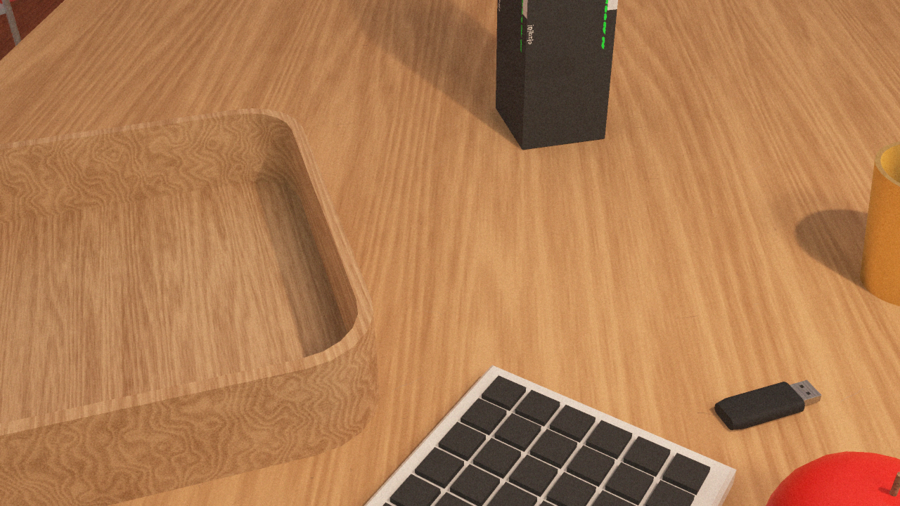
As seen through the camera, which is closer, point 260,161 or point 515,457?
point 515,457

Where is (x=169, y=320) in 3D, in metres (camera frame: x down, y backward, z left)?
(0.039, -0.528, 0.159)

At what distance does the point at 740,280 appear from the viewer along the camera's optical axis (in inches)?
21.92

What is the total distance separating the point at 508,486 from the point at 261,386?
0.387 feet

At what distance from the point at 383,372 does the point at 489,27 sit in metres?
0.481

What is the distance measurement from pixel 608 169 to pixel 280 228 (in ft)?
0.771

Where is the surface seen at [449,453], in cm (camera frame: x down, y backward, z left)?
(9.3, -43.0, 0.0)

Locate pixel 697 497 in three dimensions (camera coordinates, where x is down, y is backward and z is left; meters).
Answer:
(0.107, -0.408, -0.108)

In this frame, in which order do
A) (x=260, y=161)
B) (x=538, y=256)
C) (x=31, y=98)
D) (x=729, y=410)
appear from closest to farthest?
(x=729, y=410)
(x=538, y=256)
(x=260, y=161)
(x=31, y=98)

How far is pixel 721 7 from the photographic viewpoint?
0.915 m

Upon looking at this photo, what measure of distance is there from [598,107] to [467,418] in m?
0.319

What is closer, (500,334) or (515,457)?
(515,457)

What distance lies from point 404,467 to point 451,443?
0.025 meters

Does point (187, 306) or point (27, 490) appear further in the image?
point (187, 306)

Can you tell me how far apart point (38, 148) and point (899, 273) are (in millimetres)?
525

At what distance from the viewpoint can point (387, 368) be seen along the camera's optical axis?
498 mm

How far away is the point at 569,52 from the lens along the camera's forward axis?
65.1cm

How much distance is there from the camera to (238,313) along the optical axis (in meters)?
0.533

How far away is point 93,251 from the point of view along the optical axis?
585 millimetres

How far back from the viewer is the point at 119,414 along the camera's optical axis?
1.307ft

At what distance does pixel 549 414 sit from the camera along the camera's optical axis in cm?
44.5

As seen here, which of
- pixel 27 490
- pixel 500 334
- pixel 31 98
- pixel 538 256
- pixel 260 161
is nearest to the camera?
pixel 27 490

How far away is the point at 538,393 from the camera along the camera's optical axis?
45.7 cm
